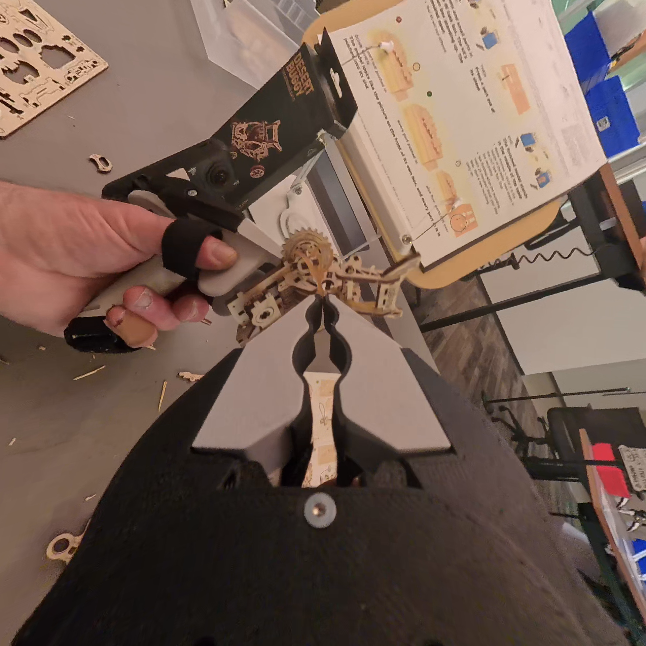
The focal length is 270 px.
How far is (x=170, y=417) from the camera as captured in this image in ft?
0.231

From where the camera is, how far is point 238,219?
184 mm

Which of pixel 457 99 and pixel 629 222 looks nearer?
pixel 457 99

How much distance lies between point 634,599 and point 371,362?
8.959ft

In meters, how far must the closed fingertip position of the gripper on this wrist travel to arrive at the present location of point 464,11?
0.418

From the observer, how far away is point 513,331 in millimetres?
4085

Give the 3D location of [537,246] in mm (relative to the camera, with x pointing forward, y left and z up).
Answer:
(1897, -1499, 533)

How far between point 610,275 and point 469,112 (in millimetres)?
1451

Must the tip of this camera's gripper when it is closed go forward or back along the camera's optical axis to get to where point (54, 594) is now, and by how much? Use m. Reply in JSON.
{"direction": "back", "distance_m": 0.109}

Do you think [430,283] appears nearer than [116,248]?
No

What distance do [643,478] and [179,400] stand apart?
1832 millimetres

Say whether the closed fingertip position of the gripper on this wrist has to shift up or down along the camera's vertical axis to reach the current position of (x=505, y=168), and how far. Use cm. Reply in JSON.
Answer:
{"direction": "up", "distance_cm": 17.7}

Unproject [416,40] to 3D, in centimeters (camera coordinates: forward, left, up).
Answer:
(31.4, -10.9, 32.8)

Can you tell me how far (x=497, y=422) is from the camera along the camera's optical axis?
285.9 cm

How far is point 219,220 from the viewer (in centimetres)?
18.5

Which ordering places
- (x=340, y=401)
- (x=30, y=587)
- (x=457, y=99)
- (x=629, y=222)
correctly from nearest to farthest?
(x=340, y=401)
(x=30, y=587)
(x=457, y=99)
(x=629, y=222)

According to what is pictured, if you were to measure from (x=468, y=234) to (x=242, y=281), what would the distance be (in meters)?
0.298

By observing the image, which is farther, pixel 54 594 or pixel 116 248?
pixel 116 248

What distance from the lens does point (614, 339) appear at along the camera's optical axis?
11.321 feet

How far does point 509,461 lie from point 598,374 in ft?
17.724

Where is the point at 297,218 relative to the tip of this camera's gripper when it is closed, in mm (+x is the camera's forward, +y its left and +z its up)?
(300, 43, 159)

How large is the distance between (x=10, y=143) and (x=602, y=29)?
1.818 metres

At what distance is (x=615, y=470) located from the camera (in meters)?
1.856

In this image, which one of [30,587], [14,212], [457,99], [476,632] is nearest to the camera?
[476,632]

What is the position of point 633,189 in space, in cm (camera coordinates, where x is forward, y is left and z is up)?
(115.3, -132.2, 56.9)

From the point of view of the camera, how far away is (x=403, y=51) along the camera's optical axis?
31.4 cm

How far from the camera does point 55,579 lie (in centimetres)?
17.8
